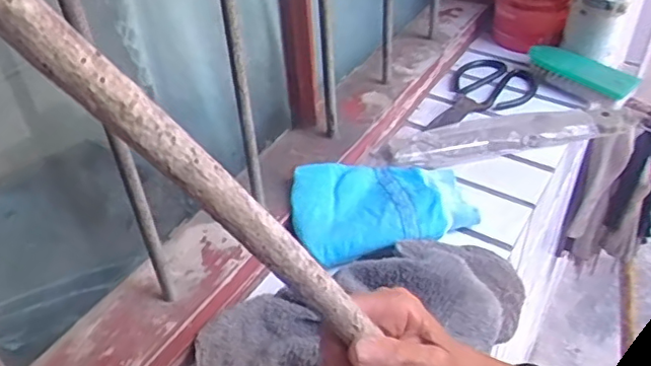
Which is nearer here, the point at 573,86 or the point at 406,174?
the point at 406,174

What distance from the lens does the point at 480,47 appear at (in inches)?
34.27

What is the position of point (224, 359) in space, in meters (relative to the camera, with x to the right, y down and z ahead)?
(-0.082, 0.143, 0.485)

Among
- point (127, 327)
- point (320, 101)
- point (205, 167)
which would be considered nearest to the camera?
point (205, 167)

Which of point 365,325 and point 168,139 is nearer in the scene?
point 168,139

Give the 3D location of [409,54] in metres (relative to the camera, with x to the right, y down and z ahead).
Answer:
(0.113, -0.174, 0.806)

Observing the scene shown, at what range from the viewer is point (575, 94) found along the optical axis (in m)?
0.76

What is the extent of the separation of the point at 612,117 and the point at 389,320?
0.51 meters

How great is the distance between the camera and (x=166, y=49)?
0.57 metres

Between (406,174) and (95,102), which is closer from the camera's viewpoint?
(95,102)

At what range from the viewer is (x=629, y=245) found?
3.646 feet

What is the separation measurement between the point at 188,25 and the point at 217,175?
1.211 ft

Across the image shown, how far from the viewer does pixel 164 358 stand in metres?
0.48

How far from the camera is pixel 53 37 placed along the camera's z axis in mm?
190

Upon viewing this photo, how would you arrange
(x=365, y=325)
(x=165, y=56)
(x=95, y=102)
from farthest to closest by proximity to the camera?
(x=165, y=56)
(x=365, y=325)
(x=95, y=102)

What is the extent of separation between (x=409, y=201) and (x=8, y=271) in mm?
487

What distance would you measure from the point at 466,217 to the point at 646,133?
546 millimetres

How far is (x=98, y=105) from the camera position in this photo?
20.4cm

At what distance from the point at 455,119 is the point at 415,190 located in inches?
6.27

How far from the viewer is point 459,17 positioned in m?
0.89

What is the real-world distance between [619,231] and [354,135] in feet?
2.20

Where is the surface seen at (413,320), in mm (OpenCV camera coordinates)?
(49, 78, 337)

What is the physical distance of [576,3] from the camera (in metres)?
0.76
